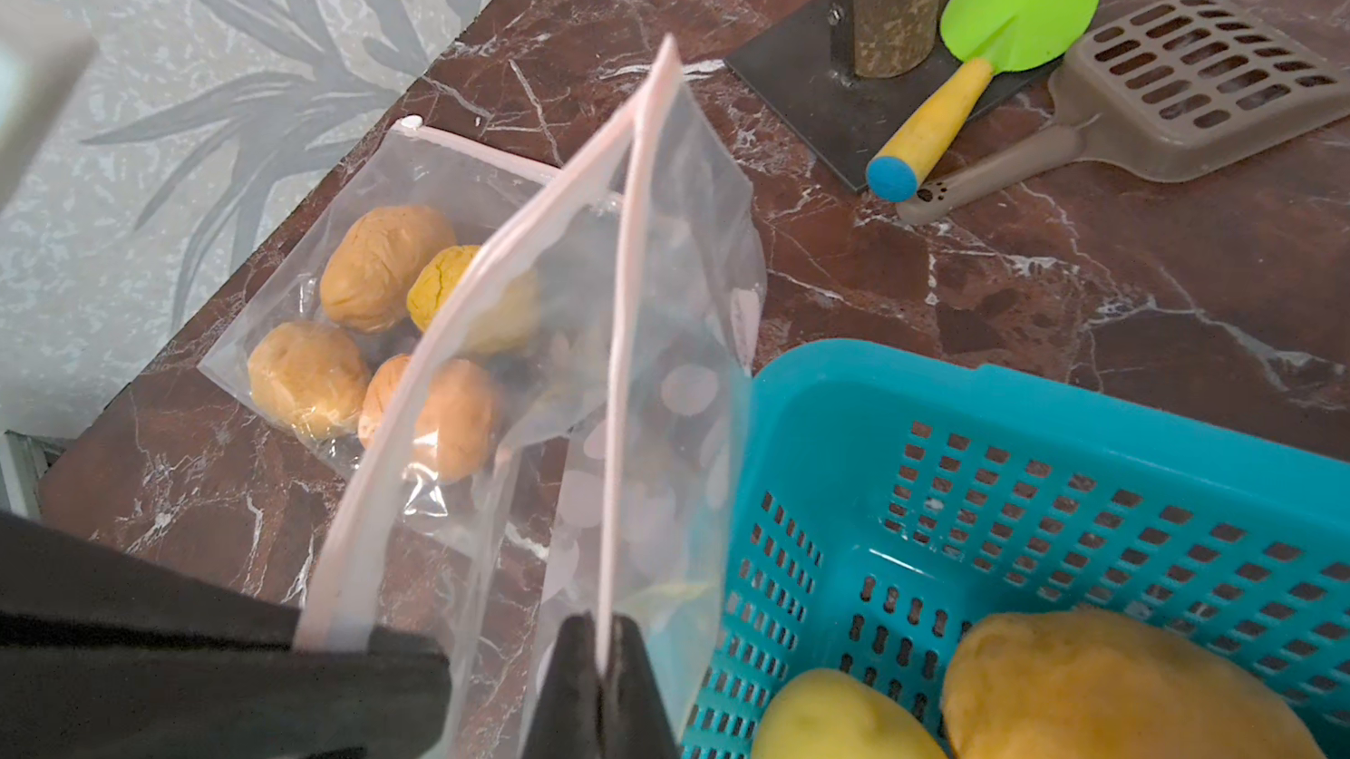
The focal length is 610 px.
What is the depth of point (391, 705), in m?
0.103
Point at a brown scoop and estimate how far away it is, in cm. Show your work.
Pixel: (1185, 87)
Endpoints: (1087, 34), (1147, 178)
Size in pixels = sqrt((1147 - 1087)**2 + (178 - 34)**2) = 156 px
Real size ~ 7.8 cm
Distance from the camera = focal length * real size / size in pixels = 610 * 7.8 / 156 = 30.5 cm
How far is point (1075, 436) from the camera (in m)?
0.168
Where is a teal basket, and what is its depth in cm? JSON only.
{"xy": [949, 495], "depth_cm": 21.2}
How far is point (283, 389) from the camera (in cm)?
33.9
